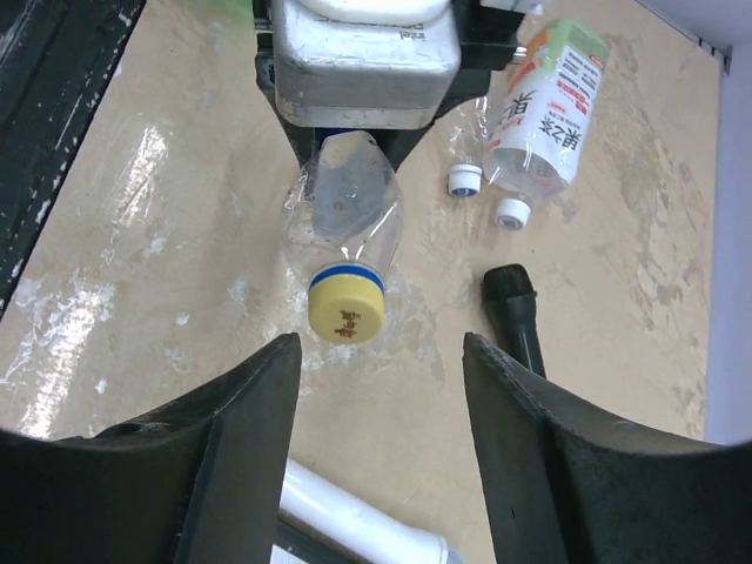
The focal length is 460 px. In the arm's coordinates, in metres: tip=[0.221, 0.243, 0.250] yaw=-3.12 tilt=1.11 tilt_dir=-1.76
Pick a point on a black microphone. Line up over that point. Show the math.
Black microphone: at (508, 293)
Spot straight below the gripper: (342, 350)
Gap right in the image ≈ 0.206 m
Gap up in the image ≈ 0.064 m
Image right, in the arm's axes = (cos(yaw), sin(yaw)) = (cos(-3.12), sin(-3.12)) = (-1.000, -0.022)
Image up, in the arm's axes = (-sin(yaw), cos(yaw)) = (0.022, -1.000)
Move = gap right × image right + gap up × image up = 0.206 × (-1.000, -0.022) + 0.064 × (0.022, -1.000) = (-0.205, -0.069) m
New position = tip + move = (0.221, 0.243) + (-0.205, -0.069) = (0.016, 0.174) m
Length of the move = √((-0.205)² + (-0.069)²) = 0.216 m
Lined up already (within 0.02 m)? 0.216 ≥ 0.02, so no
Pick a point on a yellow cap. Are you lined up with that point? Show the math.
Yellow cap: at (346, 294)
Spot straight below the gripper: (342, 350)
Gap right in the image ≈ -0.006 m
Gap up in the image ≈ 0.020 m
Image right, in the arm's axes = (cos(yaw), sin(yaw)) = (cos(-3.12), sin(-3.12)) = (-1.000, -0.022)
Image up, in the arm's axes = (-sin(yaw), cos(yaw)) = (0.022, -1.000)
Move = gap right × image right + gap up × image up = -0.006 × (-1.000, -0.022) + 0.020 × (0.022, -1.000) = (0.006, -0.020) m
New position = tip + move = (0.221, 0.243) + (0.006, -0.020) = (0.227, 0.223) m
Length of the move = √(0.006² + (-0.020)²) = 0.021 m
Lined up (within 0.02 m)? 0.021 ≥ 0.02, so no
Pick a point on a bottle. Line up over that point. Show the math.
Bottle: at (343, 205)
Spot straight below the gripper: (342, 350)
Gap right in the image ≈ -0.001 m
Gap up in the image ≈ 0.062 m
Image right, in the arm's axes = (cos(yaw), sin(yaw)) = (cos(-3.12), sin(-3.12)) = (-1.000, -0.022)
Image up, in the arm's axes = (-sin(yaw), cos(yaw)) = (0.022, -1.000)
Move = gap right × image right + gap up × image up = -0.001 × (-1.000, -0.022) + 0.062 × (0.022, -1.000) = (0.002, -0.062) m
New position = tip + move = (0.221, 0.243) + (0.002, -0.062) = (0.223, 0.181) m
Length of the move = √(0.002² + (-0.062)²) = 0.062 m
Lined up already (within 0.02 m)? 0.062 ≥ 0.02, so no
